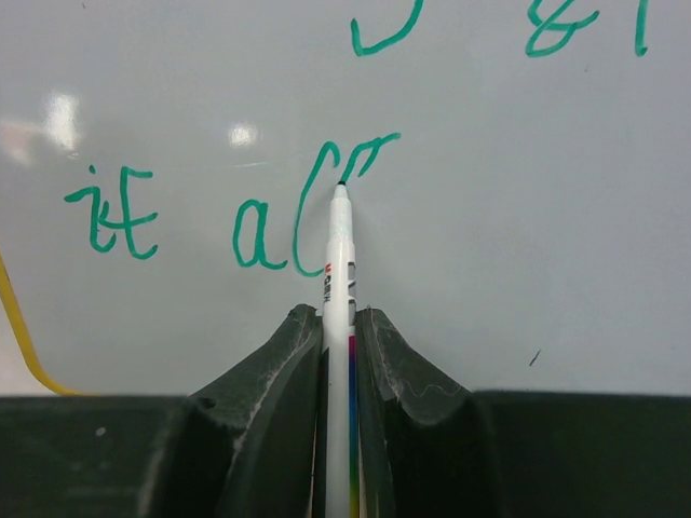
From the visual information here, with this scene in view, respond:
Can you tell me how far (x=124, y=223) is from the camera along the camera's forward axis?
188mm

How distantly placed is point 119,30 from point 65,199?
0.229 ft

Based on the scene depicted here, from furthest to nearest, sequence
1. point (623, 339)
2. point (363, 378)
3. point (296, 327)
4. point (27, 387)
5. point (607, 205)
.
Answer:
point (27, 387), point (623, 339), point (607, 205), point (296, 327), point (363, 378)

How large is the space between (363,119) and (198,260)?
3.52 inches

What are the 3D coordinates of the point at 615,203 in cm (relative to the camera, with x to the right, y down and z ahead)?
(10.2, -2.1, 17.5)

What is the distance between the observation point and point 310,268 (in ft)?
0.64

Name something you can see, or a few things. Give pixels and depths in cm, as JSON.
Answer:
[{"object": "marker", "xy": [337, 242], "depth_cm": 15.1}]

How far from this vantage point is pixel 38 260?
19.7 centimetres

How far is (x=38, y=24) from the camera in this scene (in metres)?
0.15

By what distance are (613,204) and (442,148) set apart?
7.0 cm

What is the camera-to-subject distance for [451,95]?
0.16 meters

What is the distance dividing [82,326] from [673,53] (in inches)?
10.05

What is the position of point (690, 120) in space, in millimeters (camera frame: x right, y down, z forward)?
(118, -48, 158)

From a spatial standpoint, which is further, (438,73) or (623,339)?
(623,339)

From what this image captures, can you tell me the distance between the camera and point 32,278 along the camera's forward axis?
202mm

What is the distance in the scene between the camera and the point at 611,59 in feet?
0.49

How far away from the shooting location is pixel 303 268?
7.66 inches

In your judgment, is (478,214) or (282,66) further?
(478,214)
